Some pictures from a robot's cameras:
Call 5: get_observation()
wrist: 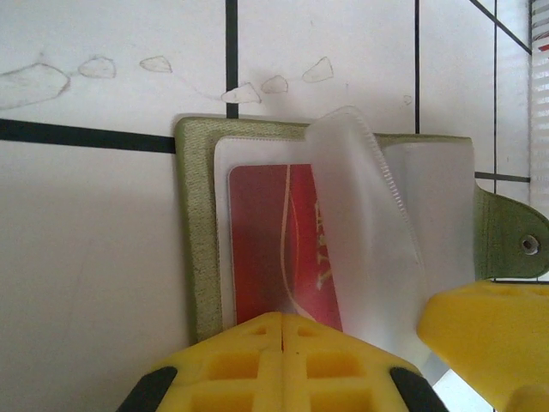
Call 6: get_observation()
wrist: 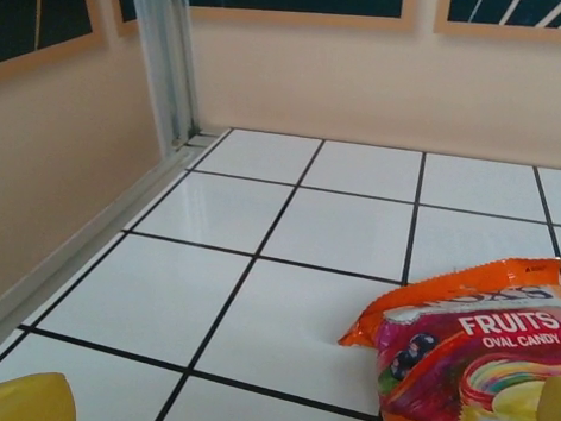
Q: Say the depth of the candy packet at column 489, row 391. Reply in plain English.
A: The candy packet at column 489, row 391 sits 172 millimeters from the camera.
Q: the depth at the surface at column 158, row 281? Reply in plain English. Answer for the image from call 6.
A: The distance from the camera to the surface at column 158, row 281 is 302 millimeters.
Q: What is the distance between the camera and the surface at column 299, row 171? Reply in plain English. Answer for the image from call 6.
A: Along the camera's viewing axis, the surface at column 299, row 171 is 426 millimeters out.
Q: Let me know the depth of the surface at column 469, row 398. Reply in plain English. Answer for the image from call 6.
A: The z-distance from the camera to the surface at column 469, row 398 is 171 millimeters.
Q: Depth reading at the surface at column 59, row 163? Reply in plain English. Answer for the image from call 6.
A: The surface at column 59, row 163 sits 392 millimeters from the camera.
